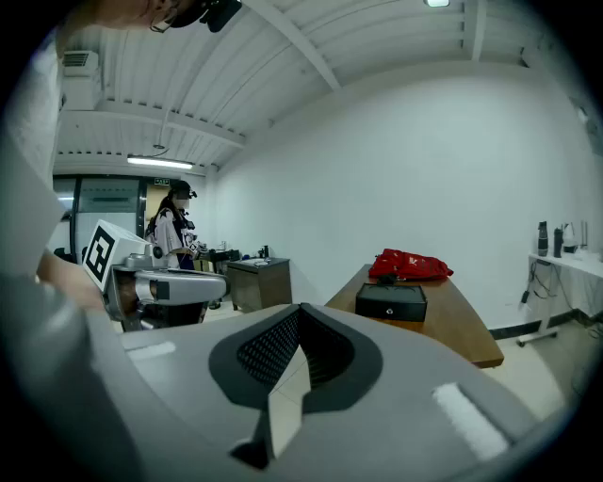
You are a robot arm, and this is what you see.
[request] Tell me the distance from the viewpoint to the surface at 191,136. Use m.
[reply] 1.9
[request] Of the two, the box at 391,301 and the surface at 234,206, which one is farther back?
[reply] surface at 234,206
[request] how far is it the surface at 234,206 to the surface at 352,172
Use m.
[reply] 2.2
